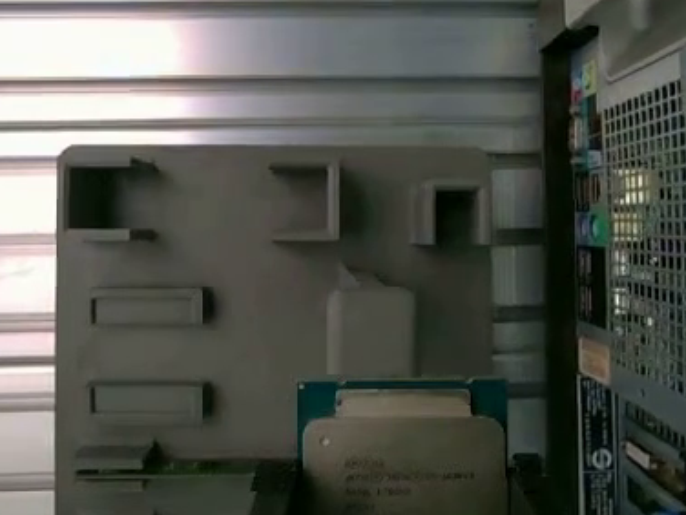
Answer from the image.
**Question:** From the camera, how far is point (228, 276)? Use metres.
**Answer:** Around 0.366 metres.

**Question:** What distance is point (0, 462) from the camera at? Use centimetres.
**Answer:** It's roughly 37.4 centimetres from the lens.

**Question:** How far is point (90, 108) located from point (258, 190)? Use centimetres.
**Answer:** Straight line: 9.7 centimetres.

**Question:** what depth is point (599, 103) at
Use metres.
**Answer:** That's 0.319 metres.

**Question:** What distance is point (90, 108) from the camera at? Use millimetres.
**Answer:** I'd estimate 368 millimetres.

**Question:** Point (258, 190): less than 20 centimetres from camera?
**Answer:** no

